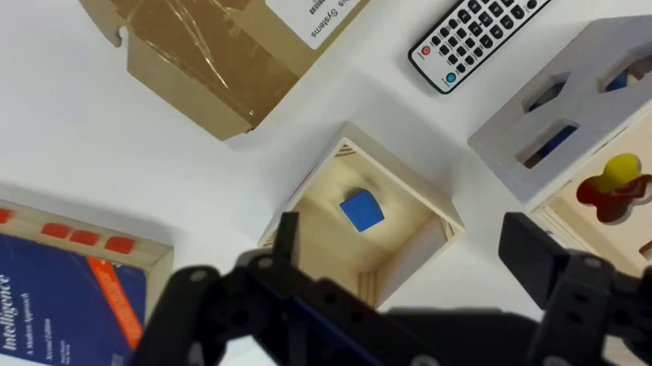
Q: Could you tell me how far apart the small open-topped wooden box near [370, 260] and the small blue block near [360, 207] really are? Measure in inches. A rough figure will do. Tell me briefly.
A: About 3 inches.
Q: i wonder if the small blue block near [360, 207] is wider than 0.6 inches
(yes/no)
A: yes
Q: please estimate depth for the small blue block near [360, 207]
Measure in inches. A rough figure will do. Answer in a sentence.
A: The small blue block near [360, 207] sits about 15 inches away.
